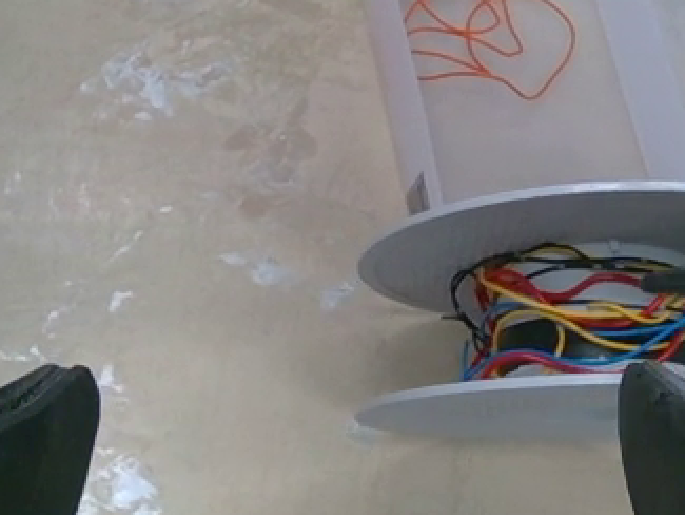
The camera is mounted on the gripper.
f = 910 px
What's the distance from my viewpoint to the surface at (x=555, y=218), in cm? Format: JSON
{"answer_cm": 30.7}
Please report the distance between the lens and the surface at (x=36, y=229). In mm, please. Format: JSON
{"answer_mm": 455}
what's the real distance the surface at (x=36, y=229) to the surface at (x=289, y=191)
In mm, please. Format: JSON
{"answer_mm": 127}
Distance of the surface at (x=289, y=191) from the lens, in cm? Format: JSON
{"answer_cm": 47.9}
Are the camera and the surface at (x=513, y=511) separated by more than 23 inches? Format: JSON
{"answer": false}
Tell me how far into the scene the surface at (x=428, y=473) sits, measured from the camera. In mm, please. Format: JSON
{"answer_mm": 450}
